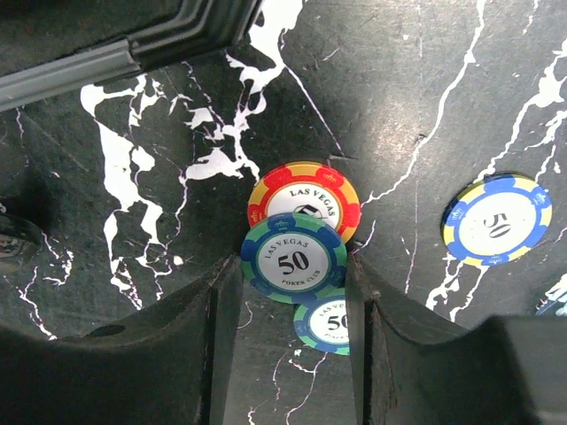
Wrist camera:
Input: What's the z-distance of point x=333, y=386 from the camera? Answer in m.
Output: approx. 0.196 m
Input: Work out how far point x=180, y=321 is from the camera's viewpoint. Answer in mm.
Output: approx. 83 mm
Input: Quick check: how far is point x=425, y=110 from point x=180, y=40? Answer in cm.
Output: approx. 8.3 cm
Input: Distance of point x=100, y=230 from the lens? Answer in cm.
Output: approx. 14.8 cm
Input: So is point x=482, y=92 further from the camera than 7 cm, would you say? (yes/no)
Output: yes
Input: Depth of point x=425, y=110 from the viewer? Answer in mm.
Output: approx. 118 mm
